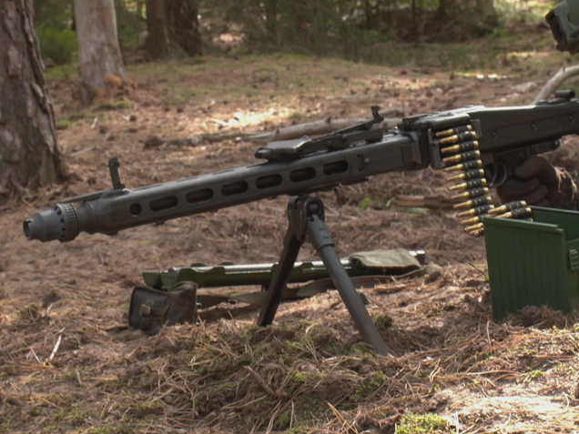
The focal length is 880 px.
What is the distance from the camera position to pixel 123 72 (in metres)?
12.7

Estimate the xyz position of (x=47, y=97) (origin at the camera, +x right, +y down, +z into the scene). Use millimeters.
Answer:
(-2111, -1046, 7818)

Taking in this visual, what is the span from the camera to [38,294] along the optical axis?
5.71 metres

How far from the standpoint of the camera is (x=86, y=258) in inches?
251

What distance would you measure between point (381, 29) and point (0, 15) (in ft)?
37.3

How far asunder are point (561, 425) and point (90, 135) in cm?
825

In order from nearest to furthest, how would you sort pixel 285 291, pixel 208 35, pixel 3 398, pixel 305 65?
pixel 3 398 → pixel 285 291 → pixel 305 65 → pixel 208 35

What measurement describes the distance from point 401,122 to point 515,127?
0.61 metres

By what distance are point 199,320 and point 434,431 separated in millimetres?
2082

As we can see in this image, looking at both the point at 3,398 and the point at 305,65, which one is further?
the point at 305,65

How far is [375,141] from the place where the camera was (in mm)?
4054

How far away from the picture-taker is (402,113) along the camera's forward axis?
9551 mm

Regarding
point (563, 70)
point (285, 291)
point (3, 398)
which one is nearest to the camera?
point (3, 398)

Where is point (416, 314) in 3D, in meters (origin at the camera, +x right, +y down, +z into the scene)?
(0.66, 0.51, 4.55)

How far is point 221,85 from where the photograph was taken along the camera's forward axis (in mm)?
13072

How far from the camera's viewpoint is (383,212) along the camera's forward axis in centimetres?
708

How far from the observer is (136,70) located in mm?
15066

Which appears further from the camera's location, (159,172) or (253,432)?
(159,172)

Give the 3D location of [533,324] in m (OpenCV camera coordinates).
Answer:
(1.08, 0.47, 3.83)

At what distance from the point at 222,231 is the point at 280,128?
8.56 ft

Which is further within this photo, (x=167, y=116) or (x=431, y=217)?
(x=167, y=116)

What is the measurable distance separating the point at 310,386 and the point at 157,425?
63cm

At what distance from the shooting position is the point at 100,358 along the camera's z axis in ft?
14.9
